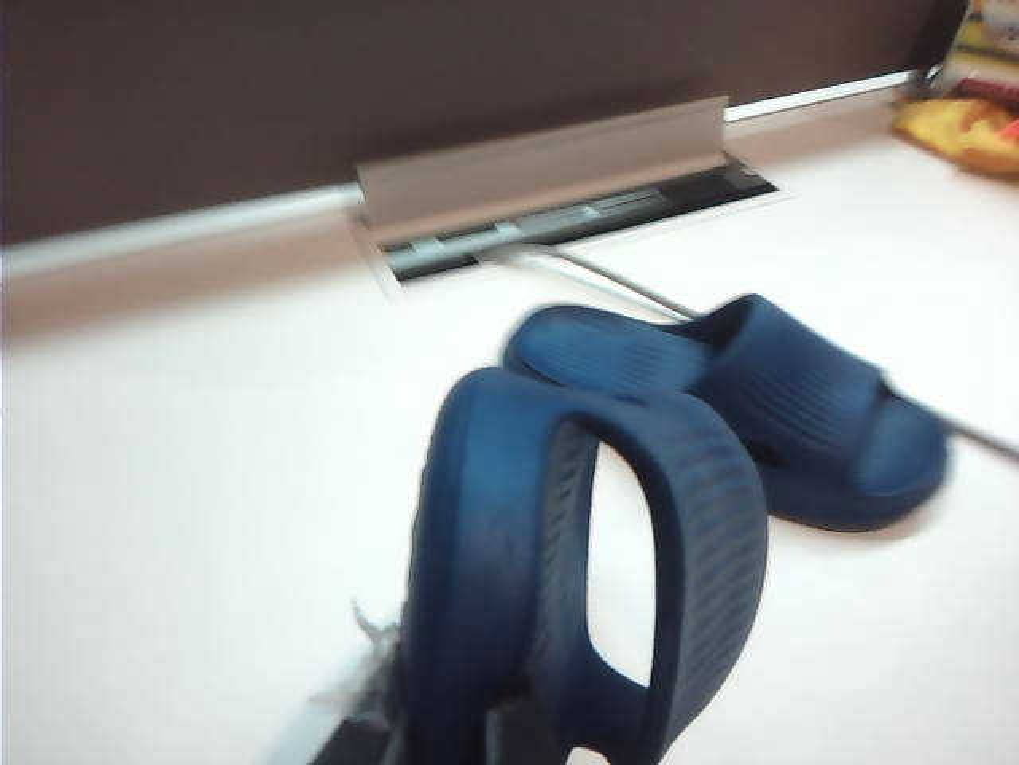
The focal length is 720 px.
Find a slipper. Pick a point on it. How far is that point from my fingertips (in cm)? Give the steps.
Where the fingertips would meet: at (452, 674), depth: about 9.5 cm
Slipper: at (847, 453), depth: about 39.9 cm
Forward = object depth - fingertip depth = 39.9 - 9.5 = 30.4 cm
Right of the fingertips: about 18.8 cm
Down from the fingertips: about 0.0 cm
Straight-line distance = sqrt(forward^2 + right^2 + down^2) = sqrt(30.4^2 + 18.8^2 + 0.0^2) = 35.7 cm
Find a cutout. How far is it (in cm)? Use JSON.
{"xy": [621, 545], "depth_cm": 40.8}
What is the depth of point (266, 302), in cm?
57.4
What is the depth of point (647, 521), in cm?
41.9
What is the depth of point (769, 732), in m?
0.337
